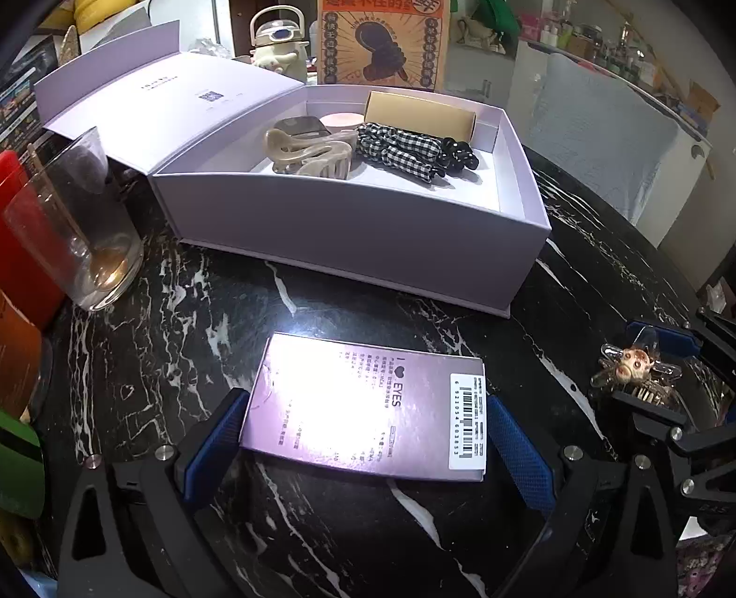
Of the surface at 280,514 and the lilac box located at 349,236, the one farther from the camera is the lilac box located at 349,236.
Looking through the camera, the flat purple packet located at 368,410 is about 3.9 in away.
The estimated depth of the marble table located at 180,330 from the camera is 5.2 in.
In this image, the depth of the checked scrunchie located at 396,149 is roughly 8.2 in.
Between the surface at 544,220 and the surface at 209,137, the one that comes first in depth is the surface at 544,220.
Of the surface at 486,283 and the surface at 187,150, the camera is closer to the surface at 486,283.
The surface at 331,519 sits 3.3 in from the camera.
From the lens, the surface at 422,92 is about 9.4 in away.
